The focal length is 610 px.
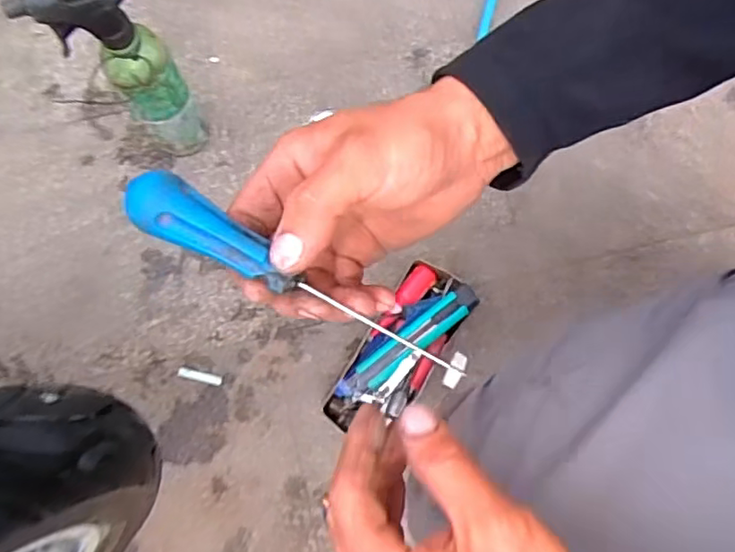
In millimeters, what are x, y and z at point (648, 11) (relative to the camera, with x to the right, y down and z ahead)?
(130, -122, 282)

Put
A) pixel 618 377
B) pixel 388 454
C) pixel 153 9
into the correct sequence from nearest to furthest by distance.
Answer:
1. pixel 388 454
2. pixel 618 377
3. pixel 153 9

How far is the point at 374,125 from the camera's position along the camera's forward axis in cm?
27.0

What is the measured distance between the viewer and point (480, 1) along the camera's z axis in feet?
2.48

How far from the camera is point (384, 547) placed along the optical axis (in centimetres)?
24.1

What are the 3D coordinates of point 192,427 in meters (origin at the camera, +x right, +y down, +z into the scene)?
(-0.187, 0.162, 0.652)

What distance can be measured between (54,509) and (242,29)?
1.942 feet

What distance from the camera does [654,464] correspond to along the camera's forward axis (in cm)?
31.7

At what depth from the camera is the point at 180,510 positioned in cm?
63.2

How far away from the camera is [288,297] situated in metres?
0.28

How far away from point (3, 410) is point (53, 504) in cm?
5.2

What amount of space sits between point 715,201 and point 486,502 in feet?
2.05

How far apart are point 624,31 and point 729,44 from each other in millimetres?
66

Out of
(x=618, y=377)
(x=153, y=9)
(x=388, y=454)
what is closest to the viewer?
(x=388, y=454)

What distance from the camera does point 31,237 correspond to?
2.231ft

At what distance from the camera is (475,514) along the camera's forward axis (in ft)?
0.79

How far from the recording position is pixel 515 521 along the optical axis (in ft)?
0.78

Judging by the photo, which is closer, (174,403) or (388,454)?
(388,454)

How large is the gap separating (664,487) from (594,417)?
4.9 centimetres

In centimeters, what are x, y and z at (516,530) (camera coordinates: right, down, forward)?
(5.8, 9.8, 23.6)

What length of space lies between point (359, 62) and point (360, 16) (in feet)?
0.20

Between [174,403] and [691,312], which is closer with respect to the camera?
[691,312]
